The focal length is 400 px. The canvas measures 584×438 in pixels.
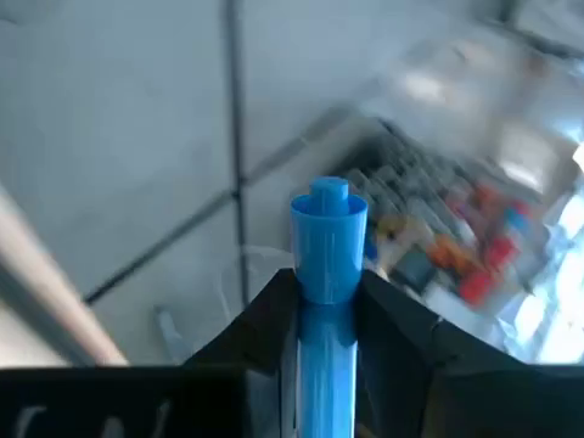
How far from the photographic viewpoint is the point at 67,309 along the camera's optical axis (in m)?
0.335

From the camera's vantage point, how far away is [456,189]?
2.849 metres

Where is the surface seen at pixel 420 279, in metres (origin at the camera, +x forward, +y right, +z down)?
(2.519, 0.823, 0.387)

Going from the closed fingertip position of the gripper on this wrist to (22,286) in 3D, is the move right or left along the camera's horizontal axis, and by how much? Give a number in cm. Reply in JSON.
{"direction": "left", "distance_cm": 20.3}

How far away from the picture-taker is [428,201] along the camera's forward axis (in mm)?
2810

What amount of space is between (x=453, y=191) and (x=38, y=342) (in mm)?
2873

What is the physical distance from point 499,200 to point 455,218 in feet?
1.185

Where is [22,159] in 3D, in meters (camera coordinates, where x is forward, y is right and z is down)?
(0.283, -0.195, -0.043)

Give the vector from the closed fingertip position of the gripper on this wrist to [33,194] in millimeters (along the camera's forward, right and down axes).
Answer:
(193, -210, -39)

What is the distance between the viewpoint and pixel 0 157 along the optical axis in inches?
10.53

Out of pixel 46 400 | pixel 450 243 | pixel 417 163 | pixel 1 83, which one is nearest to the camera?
pixel 46 400

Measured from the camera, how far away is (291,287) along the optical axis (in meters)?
0.092

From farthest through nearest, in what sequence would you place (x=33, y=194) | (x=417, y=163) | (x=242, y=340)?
1. (x=417, y=163)
2. (x=33, y=194)
3. (x=242, y=340)

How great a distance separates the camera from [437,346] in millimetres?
64

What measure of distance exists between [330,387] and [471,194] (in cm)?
301.8

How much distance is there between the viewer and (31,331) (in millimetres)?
329

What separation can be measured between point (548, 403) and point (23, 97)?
1.060ft

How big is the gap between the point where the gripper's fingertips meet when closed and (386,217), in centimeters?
279.2

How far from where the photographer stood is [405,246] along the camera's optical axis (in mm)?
2704

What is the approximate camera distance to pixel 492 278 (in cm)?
250.8

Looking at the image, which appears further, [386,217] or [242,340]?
[386,217]

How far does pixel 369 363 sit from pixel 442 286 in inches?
107.62

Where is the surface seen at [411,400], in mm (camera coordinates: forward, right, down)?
(65, 20, 31)

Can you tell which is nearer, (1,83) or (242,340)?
(242,340)

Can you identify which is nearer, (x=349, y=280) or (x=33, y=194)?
(x=349, y=280)

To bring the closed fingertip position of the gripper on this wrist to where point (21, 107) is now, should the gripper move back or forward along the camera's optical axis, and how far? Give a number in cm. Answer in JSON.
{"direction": "forward", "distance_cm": 15.5}

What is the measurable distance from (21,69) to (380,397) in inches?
11.60
